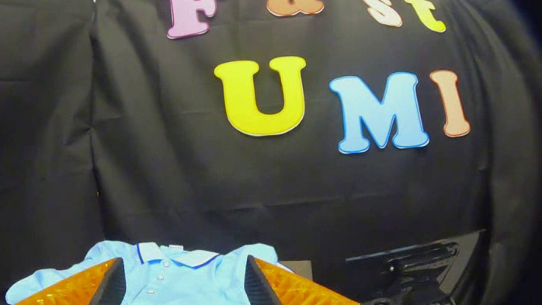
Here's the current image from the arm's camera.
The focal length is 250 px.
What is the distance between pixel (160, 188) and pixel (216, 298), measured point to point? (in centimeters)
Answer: 65.5 cm
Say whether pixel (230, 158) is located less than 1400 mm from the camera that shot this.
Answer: Yes
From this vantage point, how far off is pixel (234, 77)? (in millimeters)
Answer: Its depth is about 887 mm.
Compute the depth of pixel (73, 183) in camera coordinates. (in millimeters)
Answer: 639 mm from the camera.
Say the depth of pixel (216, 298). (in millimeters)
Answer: It's roughly 266 mm from the lens.
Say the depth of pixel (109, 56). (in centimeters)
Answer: Looks like 77.8 cm.
